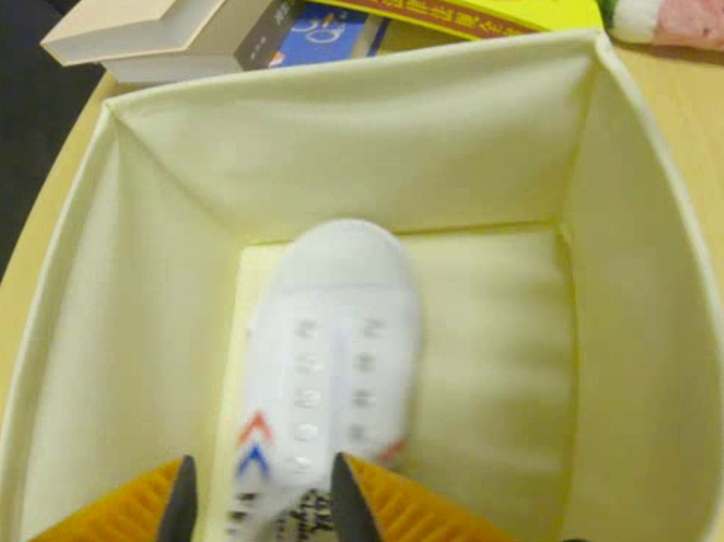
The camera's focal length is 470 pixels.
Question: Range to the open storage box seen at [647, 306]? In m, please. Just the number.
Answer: 0.140

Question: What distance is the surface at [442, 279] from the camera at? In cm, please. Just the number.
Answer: 26.6

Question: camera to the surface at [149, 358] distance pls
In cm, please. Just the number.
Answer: 19.2

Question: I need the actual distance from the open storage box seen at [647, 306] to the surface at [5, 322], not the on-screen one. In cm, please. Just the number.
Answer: 45.9

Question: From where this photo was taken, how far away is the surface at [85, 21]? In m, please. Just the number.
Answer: 0.308

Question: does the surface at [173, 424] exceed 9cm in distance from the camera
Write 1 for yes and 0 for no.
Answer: 1

